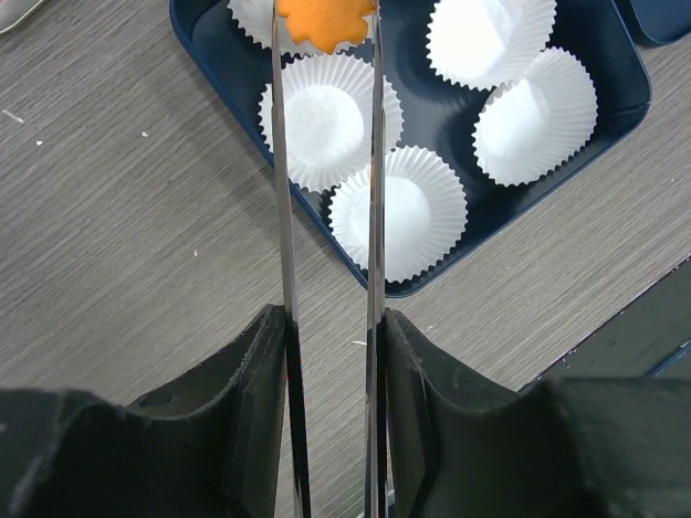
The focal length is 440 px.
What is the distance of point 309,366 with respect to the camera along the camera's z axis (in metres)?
0.28

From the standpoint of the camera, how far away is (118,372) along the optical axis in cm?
26.4

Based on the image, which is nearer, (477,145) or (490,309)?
(477,145)

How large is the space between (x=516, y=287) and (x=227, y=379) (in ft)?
0.84

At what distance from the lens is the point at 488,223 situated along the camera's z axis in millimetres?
255

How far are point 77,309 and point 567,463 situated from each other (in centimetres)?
28.2

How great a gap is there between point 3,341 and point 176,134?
6.23 inches

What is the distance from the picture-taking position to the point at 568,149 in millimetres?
252

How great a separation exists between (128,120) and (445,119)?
184 mm

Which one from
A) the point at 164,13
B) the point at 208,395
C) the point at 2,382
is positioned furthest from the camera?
the point at 2,382

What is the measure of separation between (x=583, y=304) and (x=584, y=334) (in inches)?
0.90

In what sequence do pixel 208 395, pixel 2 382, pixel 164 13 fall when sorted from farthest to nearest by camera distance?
1. pixel 2 382
2. pixel 164 13
3. pixel 208 395

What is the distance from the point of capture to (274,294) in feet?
0.89

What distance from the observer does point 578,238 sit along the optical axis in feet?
0.98

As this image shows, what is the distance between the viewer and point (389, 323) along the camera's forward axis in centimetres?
12.3

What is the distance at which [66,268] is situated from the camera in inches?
9.78

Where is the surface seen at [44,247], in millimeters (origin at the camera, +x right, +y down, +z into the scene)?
(-172, -6, 244)

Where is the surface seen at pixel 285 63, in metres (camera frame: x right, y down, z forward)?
(-0.031, -0.101, 0.223)

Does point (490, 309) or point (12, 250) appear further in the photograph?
point (490, 309)

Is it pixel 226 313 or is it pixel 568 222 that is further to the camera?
pixel 568 222

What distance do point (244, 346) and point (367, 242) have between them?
151 mm

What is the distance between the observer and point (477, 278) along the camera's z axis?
0.29 m

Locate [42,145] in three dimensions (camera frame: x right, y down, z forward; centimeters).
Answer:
(-16.6, -6.2, 23.5)
